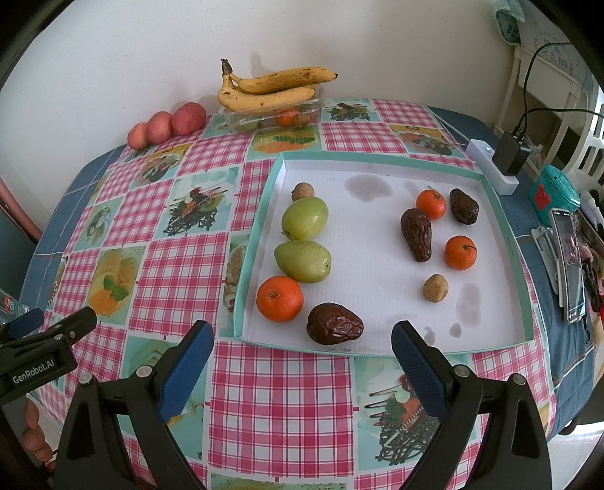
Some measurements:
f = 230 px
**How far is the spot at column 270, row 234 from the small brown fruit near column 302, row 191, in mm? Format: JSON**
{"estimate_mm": 60}

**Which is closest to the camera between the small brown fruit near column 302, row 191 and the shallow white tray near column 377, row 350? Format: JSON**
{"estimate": "shallow white tray"}

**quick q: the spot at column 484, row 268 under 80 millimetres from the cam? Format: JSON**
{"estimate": false}

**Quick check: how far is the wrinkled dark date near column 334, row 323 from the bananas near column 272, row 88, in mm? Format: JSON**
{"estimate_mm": 407}

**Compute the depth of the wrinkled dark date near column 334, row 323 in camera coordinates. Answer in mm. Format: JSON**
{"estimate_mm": 173}

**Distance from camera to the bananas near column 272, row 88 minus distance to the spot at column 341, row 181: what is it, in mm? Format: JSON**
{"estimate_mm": 54}

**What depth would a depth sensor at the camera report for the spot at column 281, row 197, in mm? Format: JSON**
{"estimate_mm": 279}

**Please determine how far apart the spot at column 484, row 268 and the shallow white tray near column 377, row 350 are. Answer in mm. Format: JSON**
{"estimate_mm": 162}

